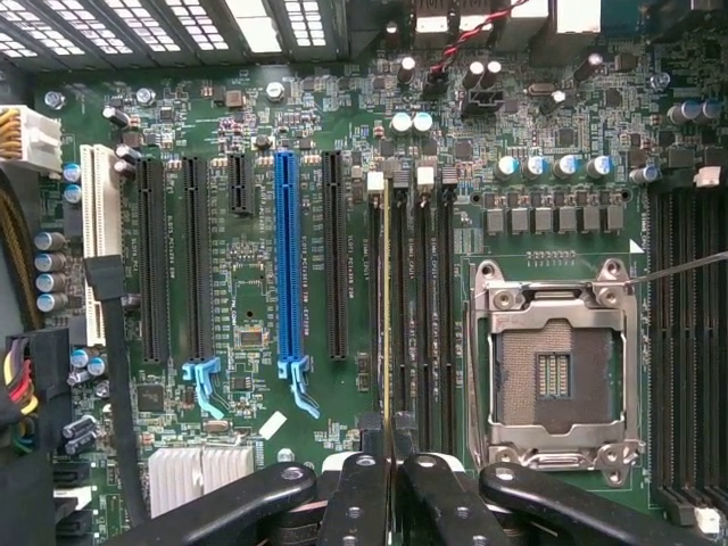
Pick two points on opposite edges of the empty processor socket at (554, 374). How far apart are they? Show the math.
Real size ≈ 8.3 cm
Opposite edges: (554, 284), (556, 470)
Size in the image = sqrt((556 - 554)^2 + (470 - 284)^2) = 186 px
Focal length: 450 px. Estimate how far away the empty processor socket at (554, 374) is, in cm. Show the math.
Distance = focal length * real size / size in the image = 450 * 8.3 / 186 = 20.1 cm
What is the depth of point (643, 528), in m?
0.081
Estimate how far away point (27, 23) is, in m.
0.165
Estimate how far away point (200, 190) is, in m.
0.196
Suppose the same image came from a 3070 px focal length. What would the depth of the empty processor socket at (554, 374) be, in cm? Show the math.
Distance = focal length * real size / size in the image = 3070 * 8.3 / 186 = 137.0 cm
